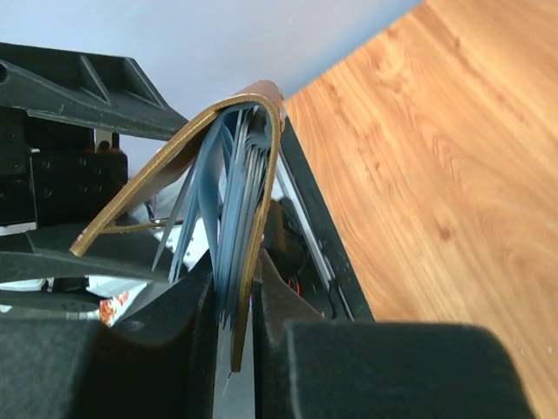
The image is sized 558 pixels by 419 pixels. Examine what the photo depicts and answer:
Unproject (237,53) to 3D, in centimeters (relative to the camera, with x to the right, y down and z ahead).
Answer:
(-6.7, -25.0, 59.6)

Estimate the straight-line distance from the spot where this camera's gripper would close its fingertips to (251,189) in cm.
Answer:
4.5

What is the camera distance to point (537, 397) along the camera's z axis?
13.78 inches

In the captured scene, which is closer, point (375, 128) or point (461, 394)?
point (461, 394)

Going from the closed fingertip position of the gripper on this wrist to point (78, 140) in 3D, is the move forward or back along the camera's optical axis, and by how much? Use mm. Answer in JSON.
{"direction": "forward", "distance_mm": 42}

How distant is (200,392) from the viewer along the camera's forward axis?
81 mm

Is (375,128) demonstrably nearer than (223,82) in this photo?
Yes

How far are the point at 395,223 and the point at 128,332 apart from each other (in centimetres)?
44.7

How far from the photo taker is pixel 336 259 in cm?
51.8

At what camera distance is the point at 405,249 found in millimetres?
460

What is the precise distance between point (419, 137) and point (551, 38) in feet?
0.587

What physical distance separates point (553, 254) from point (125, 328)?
1.417ft

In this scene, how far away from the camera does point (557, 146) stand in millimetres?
415

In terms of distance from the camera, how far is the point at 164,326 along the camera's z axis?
0.072 meters

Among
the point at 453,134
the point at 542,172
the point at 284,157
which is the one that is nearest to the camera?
the point at 542,172

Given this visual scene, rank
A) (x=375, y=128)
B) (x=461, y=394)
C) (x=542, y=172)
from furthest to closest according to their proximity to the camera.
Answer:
(x=375, y=128)
(x=542, y=172)
(x=461, y=394)

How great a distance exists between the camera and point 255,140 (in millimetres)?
111

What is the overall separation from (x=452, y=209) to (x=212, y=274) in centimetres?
40.3

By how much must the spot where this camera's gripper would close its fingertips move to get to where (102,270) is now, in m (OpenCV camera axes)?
(-0.064, 0.009, 0.017)

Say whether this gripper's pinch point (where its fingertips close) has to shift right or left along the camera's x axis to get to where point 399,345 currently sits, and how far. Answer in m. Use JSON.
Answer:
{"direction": "right", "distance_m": 0.027}

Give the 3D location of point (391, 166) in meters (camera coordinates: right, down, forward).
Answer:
(0.149, -0.058, 0.510)

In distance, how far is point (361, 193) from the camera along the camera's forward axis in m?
0.519

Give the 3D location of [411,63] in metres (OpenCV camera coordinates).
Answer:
(0.191, -0.211, 0.552)

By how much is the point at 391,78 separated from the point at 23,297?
0.573 meters

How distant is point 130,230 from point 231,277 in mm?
88

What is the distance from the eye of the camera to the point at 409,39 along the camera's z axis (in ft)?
1.872
